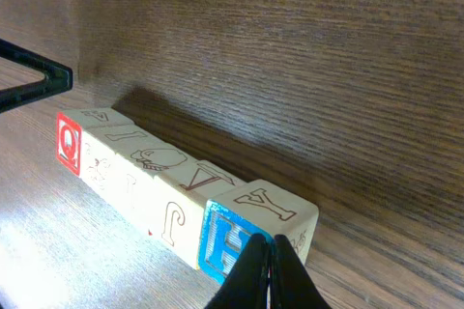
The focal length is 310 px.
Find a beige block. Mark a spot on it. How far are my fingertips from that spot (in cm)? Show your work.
Where the fingertips would meet: pixel (266, 249), depth ≈ 9.5 cm
Beige block: pixel (193, 182), depth ≈ 12.7 cm
Forward = object depth - fingertip depth = 12.7 - 9.5 = 3.2 cm
Right of the fingertips ≈ -2.9 cm
Down from the fingertips ≈ -1.5 cm
Total distance = sqrt(forward^2 + right^2 + down^2) = sqrt(3.2^2 + (-2.9)^2 + (-1.5)^2) = 4.6 cm
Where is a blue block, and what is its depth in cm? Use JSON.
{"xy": [227, 231], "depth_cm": 10.6}
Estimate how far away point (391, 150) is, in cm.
10.3
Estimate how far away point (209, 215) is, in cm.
11.1
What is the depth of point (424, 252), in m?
0.100
